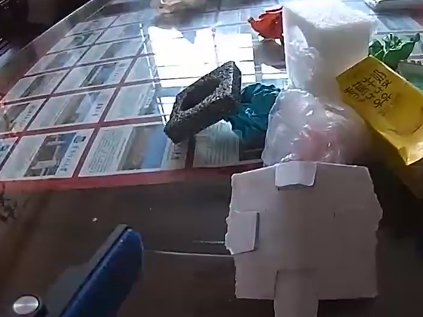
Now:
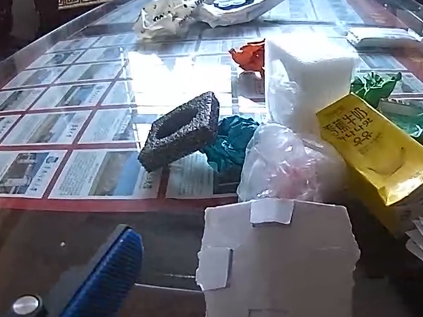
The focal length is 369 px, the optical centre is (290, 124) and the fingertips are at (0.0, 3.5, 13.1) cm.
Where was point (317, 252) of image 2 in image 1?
[340, 213]
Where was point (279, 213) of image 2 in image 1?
[302, 176]
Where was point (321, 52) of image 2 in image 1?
[338, 17]
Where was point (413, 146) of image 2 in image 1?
out of view
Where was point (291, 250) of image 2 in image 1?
[315, 211]
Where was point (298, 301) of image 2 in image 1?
[324, 261]
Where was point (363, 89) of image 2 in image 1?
[382, 52]
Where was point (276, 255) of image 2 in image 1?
[301, 217]
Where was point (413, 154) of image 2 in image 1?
out of view
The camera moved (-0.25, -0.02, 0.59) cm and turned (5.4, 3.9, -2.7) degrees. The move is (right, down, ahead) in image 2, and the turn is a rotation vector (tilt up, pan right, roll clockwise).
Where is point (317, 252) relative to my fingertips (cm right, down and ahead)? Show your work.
In image 1: (340, 213)
Lens distortion: small
Without the rotation = (340, 213) rotated by (-5.4, -3.9, 2.7) degrees = (310, 252)
Parallax in x = 310 - 317 = -7 px, too small to triangulate
Depth by eye ≈ 17.9 cm
Right of the camera ≈ 1.4 cm
Down from the camera ≈ 6.5 cm
Offset = (right, down, depth) - fingertips = (1.4, 6.5, 17.9) - (0.0, 3.5, 13.1) = (1.4, 3.0, 4.8) cm
Is that point where the fingertips would close? no
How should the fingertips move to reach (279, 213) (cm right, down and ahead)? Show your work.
In image 1: (302, 176)
Lens distortion: small
Without the rotation = (302, 176) rotated by (-5.4, -3.9, 2.7) degrees = (274, 212)
Parallax in x = 274 - 279 = -5 px, too small to triangulate
Depth by eye ≈ 18.3 cm
Right of the camera = (x - centre x) × depth / focal length = (279 - 290) × 18.3 / 369 = -0.5 cm
Down from the camera = (y - centre y) × depth / focal length = (213 - 124) × 18.3 / 369 = 4.4 cm
Offset = (right, down, depth) - fingertips = (-0.5, 4.4, 18.3) - (0.0, 3.5, 13.1) = (-0.5, 0.9, 5.2) cm
Is that point where the fingertips would close? no
